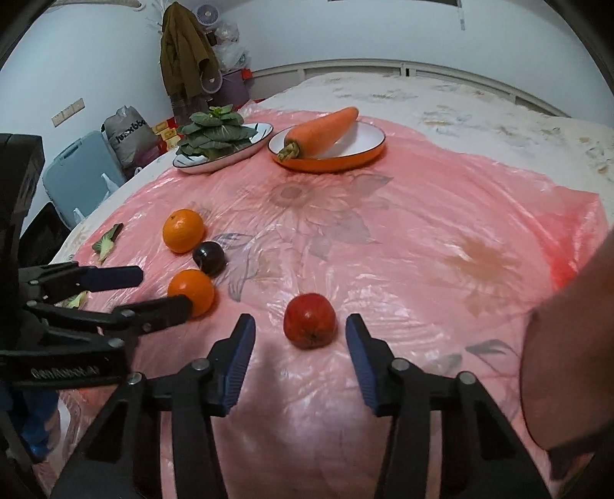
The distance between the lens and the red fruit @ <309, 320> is 0.128 m.
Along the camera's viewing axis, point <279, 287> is 0.170 m out.
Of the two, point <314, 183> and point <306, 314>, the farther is point <314, 183>.
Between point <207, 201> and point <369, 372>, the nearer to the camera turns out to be point <369, 372>.
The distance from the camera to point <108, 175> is 0.968 m.
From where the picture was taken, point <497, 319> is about 0.120 m away.
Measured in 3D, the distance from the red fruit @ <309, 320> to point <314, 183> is 0.172 m.
